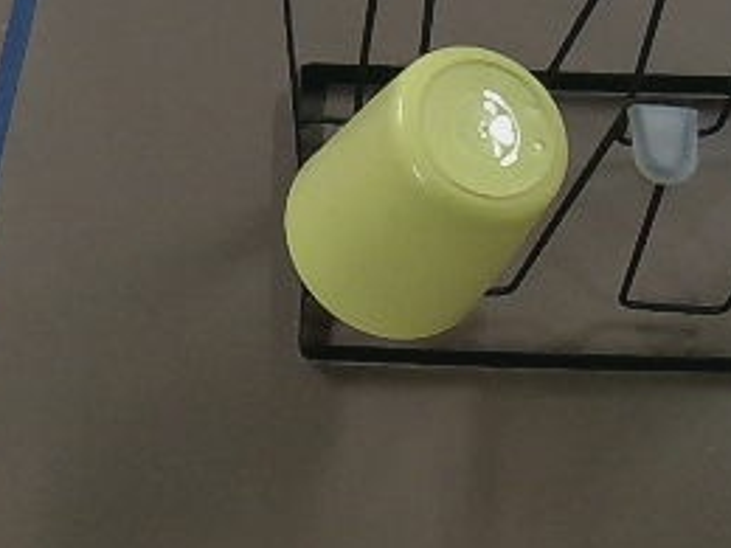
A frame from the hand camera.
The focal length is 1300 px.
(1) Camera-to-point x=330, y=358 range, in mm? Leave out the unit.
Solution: 516
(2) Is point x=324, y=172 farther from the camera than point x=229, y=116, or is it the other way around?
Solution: point x=229, y=116
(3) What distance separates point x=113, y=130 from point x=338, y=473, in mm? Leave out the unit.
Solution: 180
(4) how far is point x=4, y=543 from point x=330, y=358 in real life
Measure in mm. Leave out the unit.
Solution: 142
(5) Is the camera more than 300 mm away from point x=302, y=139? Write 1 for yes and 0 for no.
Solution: 1
